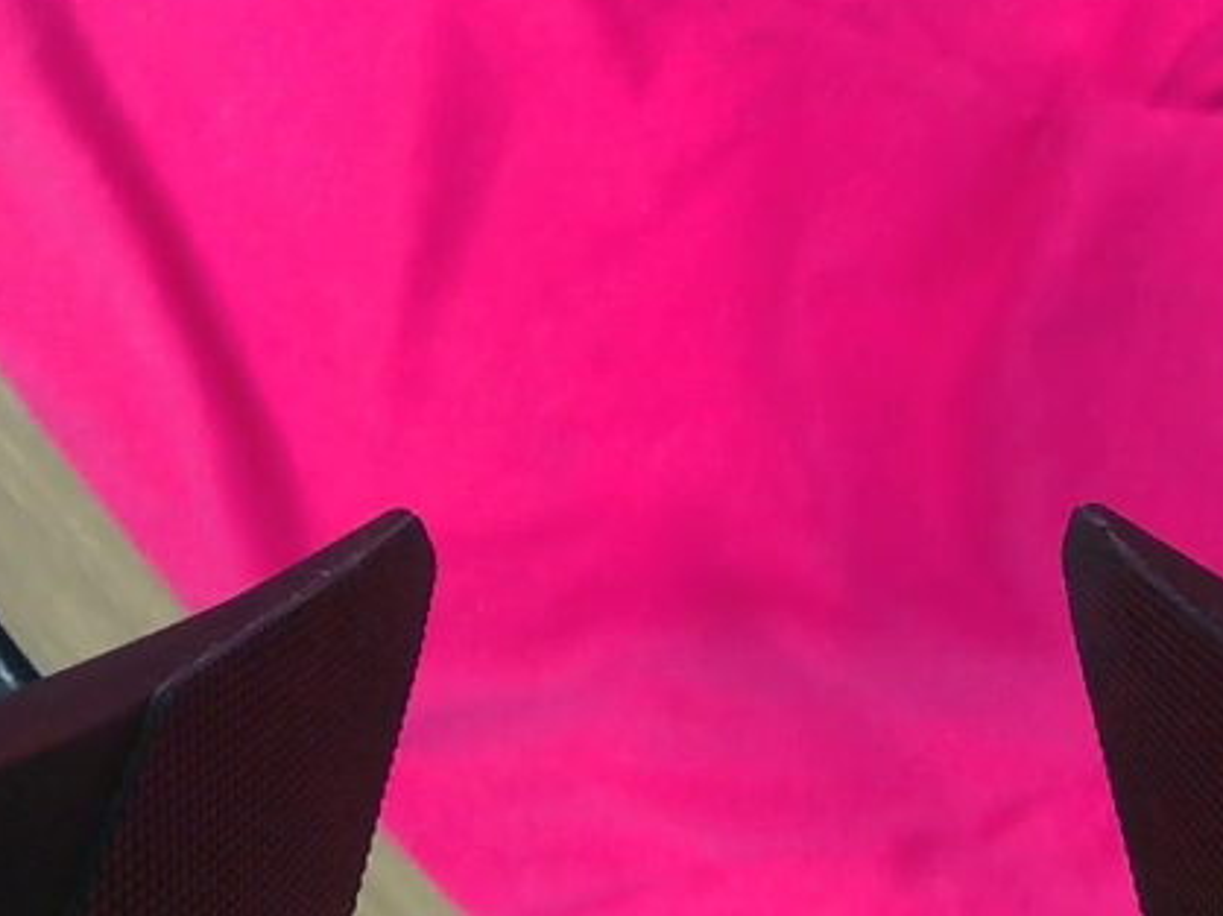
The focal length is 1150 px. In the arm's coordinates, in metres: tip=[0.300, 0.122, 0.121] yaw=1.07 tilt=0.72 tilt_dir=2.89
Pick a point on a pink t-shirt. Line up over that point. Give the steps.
Pink t-shirt: at (729, 141)
Where the gripper would land: (855, 392)
Offset right in the image ≈ -0.027 m
Offset up in the image ≈ 0.054 m
Image right, in the arm's axes = (cos(yaw), sin(yaw)) = (cos(1.07), sin(1.07)) = (0.480, 0.877)
Image up, in the arm's axes = (-sin(yaw), cos(yaw)) = (-0.877, 0.480)
Move = offset right × image right + offset up × image up = -0.027 × (0.480, 0.877) + 0.054 × (-0.877, 0.480) = (-0.060, 0.002) m
New position = tip + move = (0.300, 0.122) + (-0.060, 0.002) = (0.240, 0.124) m
Length of the move = √((-0.060)² + 0.002²) = 0.060 m
Lined up before moving (within 0.02 m)? 0.060 ≥ 0.02, so no
